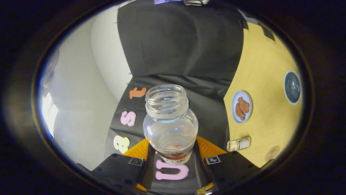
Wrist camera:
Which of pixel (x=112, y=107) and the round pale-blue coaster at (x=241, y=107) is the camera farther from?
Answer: Pixel (x=112, y=107)
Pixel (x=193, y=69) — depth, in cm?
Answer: 103.8 centimeters
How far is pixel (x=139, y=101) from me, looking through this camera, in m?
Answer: 1.037 meters
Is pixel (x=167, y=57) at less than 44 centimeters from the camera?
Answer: No
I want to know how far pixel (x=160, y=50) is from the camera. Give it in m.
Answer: 0.974 meters
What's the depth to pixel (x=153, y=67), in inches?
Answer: 47.7 inches
